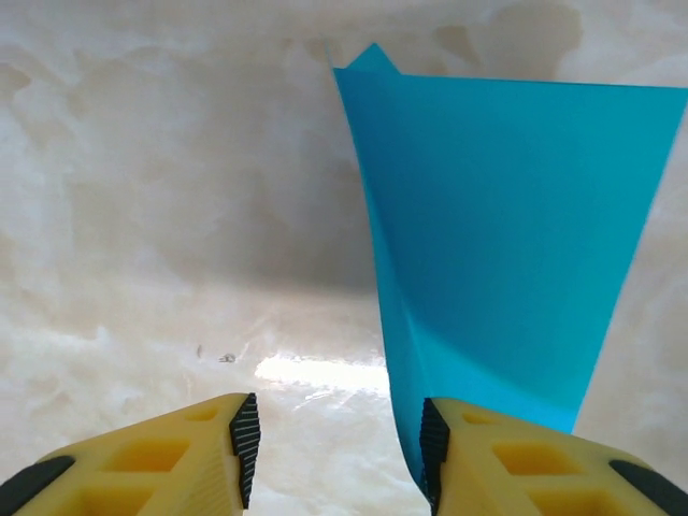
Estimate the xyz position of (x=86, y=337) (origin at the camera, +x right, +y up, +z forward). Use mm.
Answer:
(-87, -26, 146)

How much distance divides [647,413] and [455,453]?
11.0cm

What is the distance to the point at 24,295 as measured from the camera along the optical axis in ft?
0.473

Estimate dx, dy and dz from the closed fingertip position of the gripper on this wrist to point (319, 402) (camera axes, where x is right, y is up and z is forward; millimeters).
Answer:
(-7, -14, 52)

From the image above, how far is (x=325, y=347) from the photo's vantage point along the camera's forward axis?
0.141 meters

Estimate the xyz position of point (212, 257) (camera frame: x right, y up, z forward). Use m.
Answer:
(-0.040, 0.001, 0.137)

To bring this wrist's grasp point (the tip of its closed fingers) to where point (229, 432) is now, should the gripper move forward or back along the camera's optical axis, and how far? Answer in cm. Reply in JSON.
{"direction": "back", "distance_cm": 2.0}

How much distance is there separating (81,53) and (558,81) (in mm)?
140

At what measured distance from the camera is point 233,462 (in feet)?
0.250

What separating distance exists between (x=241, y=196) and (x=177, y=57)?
4.4cm

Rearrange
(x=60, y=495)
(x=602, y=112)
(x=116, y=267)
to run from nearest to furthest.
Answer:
(x=60, y=495) < (x=602, y=112) < (x=116, y=267)

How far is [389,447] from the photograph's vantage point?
0.148 metres

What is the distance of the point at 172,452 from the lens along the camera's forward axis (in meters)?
0.071

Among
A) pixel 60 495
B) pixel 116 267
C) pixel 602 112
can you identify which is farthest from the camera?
pixel 116 267

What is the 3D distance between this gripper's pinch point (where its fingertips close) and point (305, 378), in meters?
0.052

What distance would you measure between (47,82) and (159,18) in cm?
4.0

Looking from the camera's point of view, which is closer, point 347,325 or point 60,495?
point 60,495

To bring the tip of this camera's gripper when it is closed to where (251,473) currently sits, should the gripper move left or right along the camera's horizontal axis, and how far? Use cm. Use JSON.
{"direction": "left", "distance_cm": 1.9}

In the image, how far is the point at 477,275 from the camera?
0.427 ft

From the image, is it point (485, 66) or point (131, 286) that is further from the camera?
point (131, 286)

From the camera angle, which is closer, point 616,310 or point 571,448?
point 571,448

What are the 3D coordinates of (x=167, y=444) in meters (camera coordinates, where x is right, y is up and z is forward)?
(-0.029, -0.031, 0.071)

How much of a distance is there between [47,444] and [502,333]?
0.560 ft

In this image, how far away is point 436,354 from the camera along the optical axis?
0.450 feet

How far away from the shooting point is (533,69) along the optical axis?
118mm

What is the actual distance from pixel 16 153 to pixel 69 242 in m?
0.032

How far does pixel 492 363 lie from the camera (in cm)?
13.6
